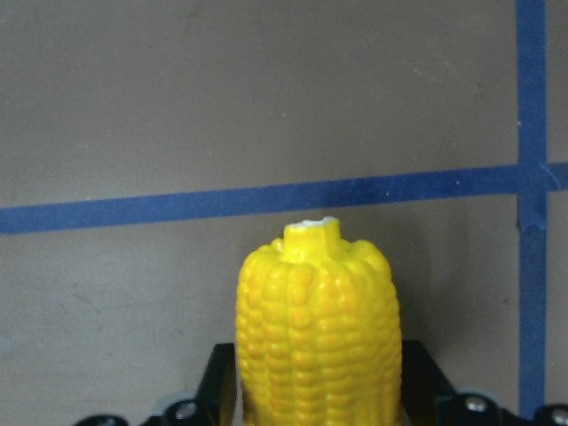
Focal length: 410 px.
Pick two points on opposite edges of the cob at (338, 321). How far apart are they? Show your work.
Physical span ≈ 5.0 cm
Opposite edges: (235, 321), (399, 321)
Span in the image = 399 − 235 = 164 px
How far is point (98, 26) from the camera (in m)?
0.143
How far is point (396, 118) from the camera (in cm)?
14.4
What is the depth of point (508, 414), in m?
0.106
